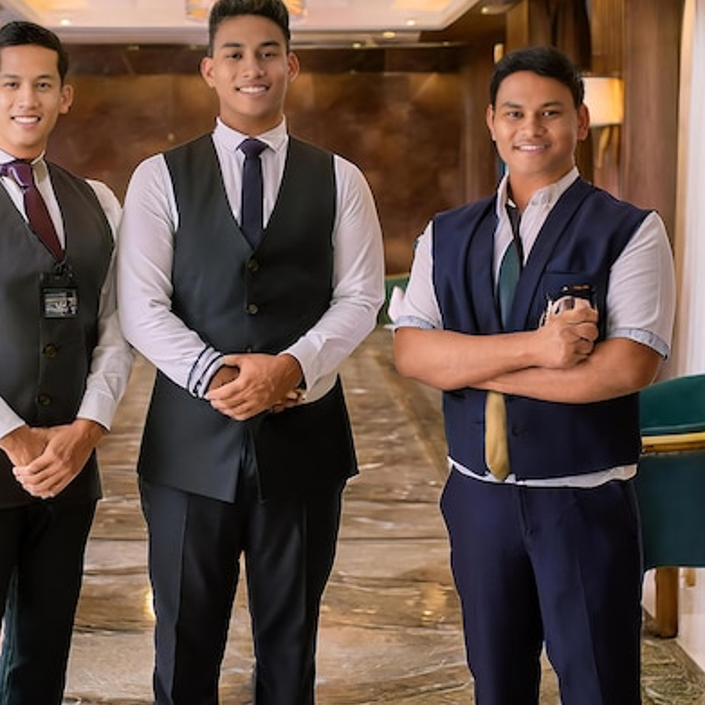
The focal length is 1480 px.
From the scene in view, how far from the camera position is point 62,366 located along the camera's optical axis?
2910 millimetres

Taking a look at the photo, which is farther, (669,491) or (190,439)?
(669,491)

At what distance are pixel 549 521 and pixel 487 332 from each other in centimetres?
39

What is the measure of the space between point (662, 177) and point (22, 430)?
254 inches

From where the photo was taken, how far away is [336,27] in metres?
15.3

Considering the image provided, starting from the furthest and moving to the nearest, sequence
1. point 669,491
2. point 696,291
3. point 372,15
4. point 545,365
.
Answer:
point 372,15, point 696,291, point 669,491, point 545,365

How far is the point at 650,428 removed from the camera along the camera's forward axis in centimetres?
533

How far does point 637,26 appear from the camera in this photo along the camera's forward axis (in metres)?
8.53

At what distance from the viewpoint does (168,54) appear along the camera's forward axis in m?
16.4

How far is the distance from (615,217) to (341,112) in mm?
14105

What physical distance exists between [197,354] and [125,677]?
2037 millimetres

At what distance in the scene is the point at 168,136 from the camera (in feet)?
54.5

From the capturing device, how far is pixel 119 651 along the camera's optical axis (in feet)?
15.9

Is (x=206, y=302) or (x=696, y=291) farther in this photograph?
(x=696, y=291)

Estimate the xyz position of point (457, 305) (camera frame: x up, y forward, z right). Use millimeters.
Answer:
(94, 2982, 209)

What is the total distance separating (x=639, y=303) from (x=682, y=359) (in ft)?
19.8

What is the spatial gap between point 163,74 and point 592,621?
47.1ft

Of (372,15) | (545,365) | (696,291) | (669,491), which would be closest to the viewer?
(545,365)

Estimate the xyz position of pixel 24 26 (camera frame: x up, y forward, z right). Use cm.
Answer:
(65, 295, -65)

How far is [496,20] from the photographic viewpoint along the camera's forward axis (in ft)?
45.8

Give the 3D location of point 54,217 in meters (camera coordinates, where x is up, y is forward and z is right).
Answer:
(0.27, 2.96, -0.60)

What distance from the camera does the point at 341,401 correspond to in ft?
10.5

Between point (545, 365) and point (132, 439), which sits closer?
point (545, 365)
